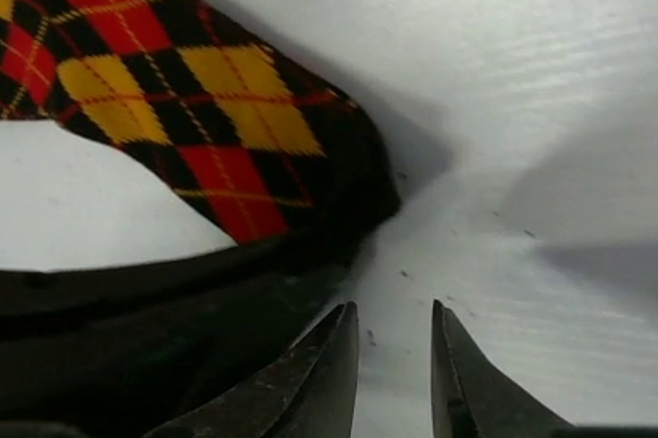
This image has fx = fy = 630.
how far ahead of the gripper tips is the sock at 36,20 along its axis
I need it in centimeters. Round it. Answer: 14 centimeters
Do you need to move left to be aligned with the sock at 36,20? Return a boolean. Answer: True
